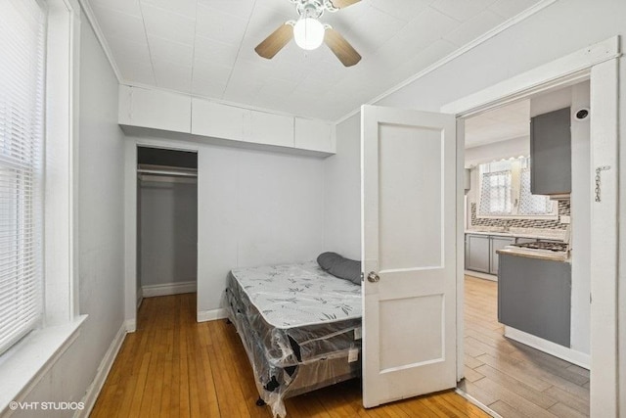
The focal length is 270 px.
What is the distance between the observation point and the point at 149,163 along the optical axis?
462 centimetres

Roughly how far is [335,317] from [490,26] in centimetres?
232

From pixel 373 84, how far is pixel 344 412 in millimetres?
2839

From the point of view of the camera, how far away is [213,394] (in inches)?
78.8

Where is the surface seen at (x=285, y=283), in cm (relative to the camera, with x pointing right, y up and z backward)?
(-30, -79, -290)

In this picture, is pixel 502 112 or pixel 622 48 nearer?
pixel 622 48

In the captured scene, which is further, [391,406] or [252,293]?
[252,293]

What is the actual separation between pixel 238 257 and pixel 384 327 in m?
2.25

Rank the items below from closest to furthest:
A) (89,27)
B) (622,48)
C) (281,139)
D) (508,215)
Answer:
1. (622,48)
2. (89,27)
3. (281,139)
4. (508,215)

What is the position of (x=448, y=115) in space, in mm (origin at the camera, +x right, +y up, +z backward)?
(1048, 726, -2100)

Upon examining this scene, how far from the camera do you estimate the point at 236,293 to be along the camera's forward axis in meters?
2.94

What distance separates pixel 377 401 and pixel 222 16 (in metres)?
2.83

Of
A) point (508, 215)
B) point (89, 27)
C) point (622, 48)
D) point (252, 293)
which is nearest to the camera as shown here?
point (622, 48)

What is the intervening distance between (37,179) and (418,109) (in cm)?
273

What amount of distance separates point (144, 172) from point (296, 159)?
7.55 feet

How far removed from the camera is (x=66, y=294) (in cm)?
147

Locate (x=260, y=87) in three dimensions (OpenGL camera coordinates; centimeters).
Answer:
(-55, 128, -286)

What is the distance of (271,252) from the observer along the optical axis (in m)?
3.79

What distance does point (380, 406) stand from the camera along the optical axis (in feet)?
6.24

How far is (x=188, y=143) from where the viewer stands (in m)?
3.32

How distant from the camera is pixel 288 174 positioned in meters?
3.94

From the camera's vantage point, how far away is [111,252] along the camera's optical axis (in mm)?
2418
